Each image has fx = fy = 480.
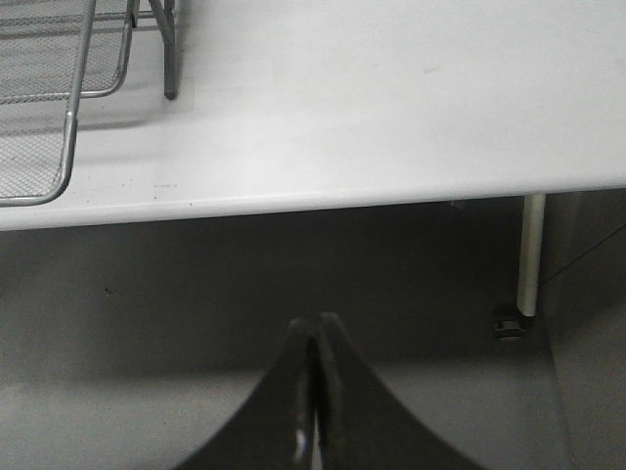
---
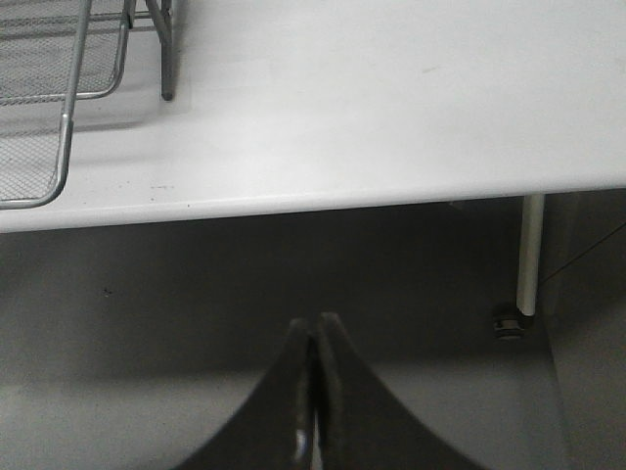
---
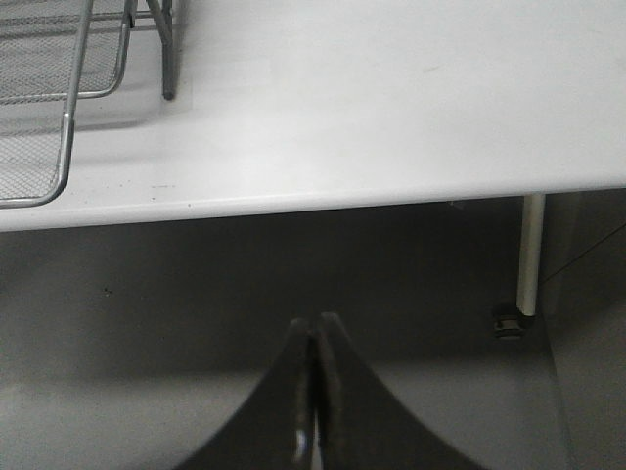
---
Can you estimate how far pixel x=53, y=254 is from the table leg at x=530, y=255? 43.5 inches
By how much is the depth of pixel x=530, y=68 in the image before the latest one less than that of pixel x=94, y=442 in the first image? 24.1 inches
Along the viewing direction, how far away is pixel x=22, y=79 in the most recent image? 18.4 inches
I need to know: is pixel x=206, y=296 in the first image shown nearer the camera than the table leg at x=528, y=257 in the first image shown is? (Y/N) N
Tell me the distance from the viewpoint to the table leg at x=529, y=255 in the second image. 35.0 inches
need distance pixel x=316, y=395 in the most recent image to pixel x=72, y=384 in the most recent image 47.5 inches
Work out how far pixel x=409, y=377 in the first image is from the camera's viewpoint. 41.9 inches
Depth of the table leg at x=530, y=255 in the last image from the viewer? 34.8 inches
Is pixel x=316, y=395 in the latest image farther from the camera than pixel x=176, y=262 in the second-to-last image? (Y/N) N
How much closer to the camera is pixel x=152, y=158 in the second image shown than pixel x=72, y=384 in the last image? 26.9 inches
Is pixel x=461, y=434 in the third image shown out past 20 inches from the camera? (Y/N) Y
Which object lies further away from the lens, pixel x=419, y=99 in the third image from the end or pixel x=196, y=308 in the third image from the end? Pixel x=196, y=308 in the third image from the end
